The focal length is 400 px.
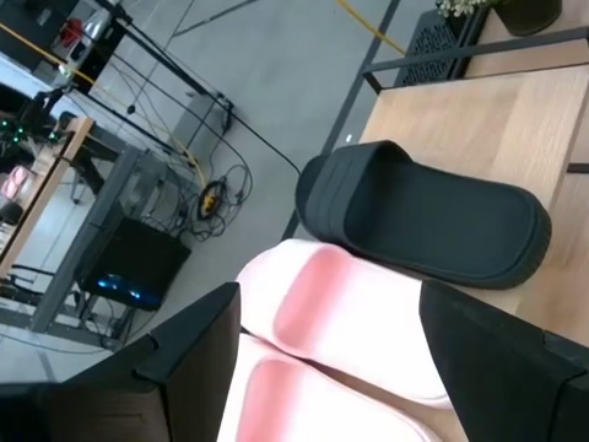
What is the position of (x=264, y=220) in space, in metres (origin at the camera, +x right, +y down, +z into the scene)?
(-0.162, -0.003, 2.136)

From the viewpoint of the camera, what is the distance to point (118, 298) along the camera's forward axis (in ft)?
7.54

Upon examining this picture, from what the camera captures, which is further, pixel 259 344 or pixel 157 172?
pixel 157 172

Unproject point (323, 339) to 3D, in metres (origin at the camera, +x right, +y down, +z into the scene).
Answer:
(0.023, 0.093, 0.310)

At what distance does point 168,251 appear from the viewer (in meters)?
2.41

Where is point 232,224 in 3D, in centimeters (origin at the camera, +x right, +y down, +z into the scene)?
(-36.0, 1.9, 230.8)

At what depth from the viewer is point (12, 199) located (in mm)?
2276

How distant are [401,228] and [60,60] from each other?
101.61 inches

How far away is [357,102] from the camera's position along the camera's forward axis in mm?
2039

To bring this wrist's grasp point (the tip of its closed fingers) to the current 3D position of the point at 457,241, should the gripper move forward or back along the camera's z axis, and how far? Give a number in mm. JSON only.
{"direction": "forward", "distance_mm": 169}

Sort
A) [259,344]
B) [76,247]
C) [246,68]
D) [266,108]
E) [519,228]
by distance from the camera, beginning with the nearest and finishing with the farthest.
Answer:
1. [519,228]
2. [259,344]
3. [76,247]
4. [266,108]
5. [246,68]

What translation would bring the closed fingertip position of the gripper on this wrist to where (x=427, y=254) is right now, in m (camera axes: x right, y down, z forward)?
(0.088, 0.004, 0.180)

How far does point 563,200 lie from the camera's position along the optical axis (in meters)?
0.41

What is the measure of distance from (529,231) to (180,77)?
3.08 meters

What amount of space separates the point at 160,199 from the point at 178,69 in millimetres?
989

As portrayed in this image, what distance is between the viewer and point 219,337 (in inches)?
3.29

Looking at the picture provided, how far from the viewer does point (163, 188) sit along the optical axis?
2.77 m

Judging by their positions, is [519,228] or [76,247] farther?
[76,247]

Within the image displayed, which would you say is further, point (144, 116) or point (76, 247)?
point (144, 116)

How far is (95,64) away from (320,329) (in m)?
2.61

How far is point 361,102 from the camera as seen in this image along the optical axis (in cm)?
202.9

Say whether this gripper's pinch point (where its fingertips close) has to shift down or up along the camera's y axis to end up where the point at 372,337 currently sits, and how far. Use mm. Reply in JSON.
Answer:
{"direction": "down", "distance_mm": 63}

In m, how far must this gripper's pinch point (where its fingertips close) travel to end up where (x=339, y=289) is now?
0.21

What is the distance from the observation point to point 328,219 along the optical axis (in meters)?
0.33

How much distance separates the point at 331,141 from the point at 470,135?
1732 millimetres

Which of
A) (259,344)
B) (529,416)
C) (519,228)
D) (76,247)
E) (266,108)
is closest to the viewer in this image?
(529,416)

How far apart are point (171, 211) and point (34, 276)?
1027mm
